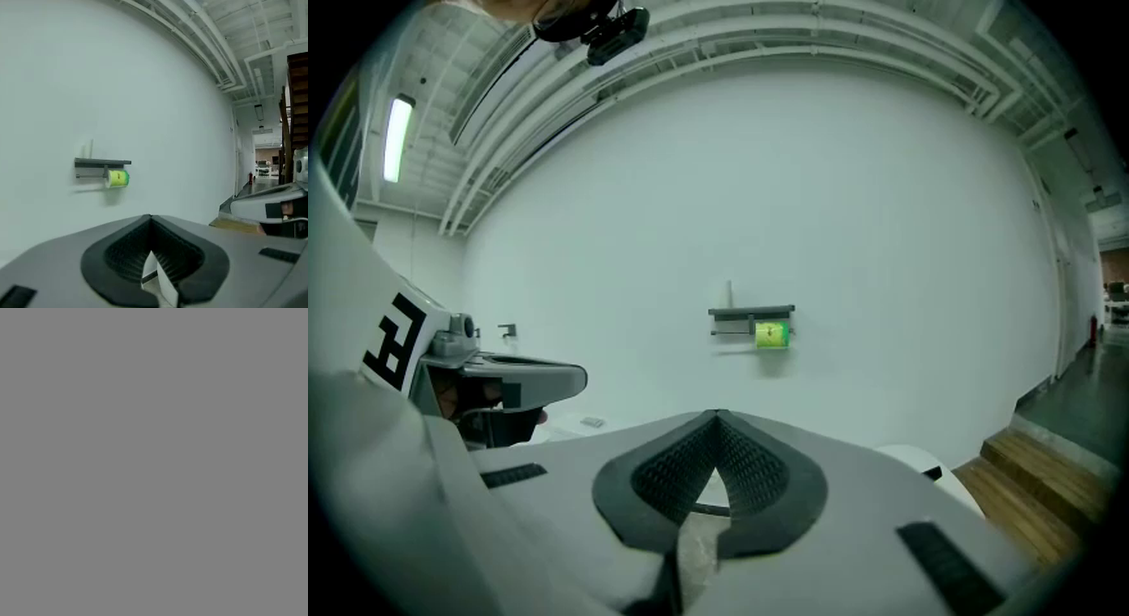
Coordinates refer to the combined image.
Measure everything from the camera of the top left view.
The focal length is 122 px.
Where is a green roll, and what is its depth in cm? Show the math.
Pixel: (118, 179)
Edges: (108, 178), (129, 178)
Size in the image = 129 - 108 = 21 px
Real size ≈ 11.0 cm
Depth = focal length * real size / size in the image = 122 * 11.0 / 21 = 63.9 cm
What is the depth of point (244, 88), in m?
2.104
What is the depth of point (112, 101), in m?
0.694
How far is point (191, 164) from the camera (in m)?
1.216
